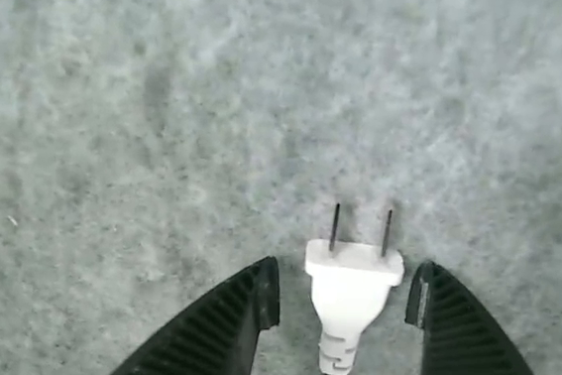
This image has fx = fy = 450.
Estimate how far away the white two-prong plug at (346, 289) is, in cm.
12.0
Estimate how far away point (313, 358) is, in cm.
13.7
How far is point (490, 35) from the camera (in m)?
0.09
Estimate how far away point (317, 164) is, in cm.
10.9
